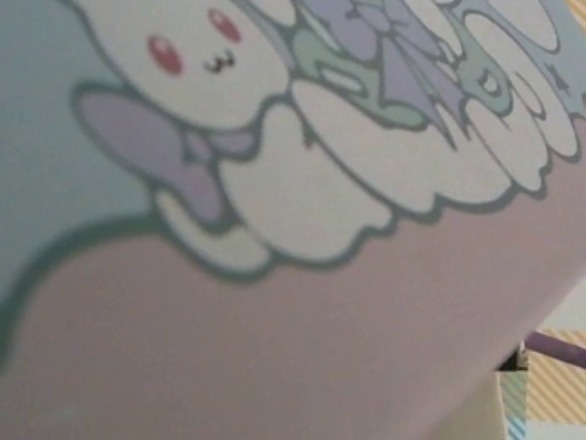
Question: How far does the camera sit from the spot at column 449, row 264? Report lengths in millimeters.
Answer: 70

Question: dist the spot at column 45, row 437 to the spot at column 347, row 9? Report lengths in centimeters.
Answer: 6

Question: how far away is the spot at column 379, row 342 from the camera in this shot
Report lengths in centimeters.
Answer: 6

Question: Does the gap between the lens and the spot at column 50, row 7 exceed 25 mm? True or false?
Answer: True.

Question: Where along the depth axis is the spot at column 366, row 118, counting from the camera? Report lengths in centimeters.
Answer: 7

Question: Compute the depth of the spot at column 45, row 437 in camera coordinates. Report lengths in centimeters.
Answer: 4

